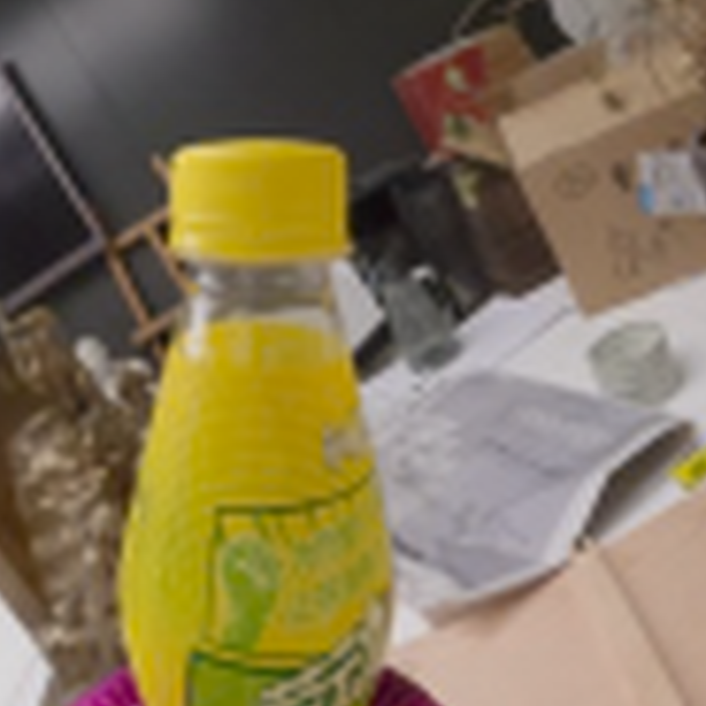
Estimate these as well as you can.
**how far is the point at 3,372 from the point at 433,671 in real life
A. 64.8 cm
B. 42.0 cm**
A. 64.8 cm

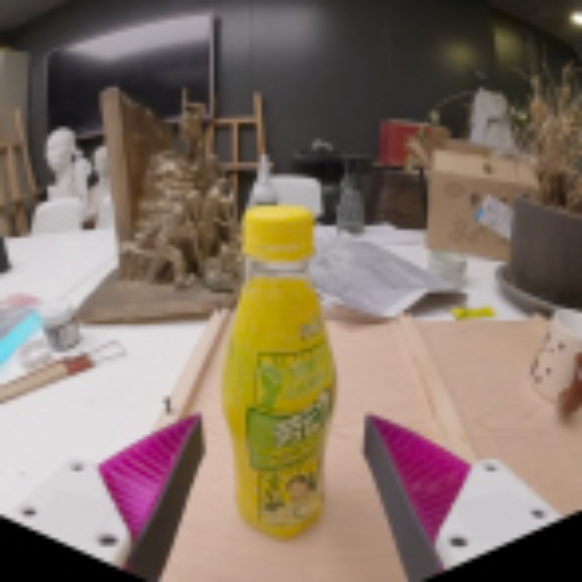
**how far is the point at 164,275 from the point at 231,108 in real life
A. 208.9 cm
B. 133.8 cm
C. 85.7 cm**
A. 208.9 cm

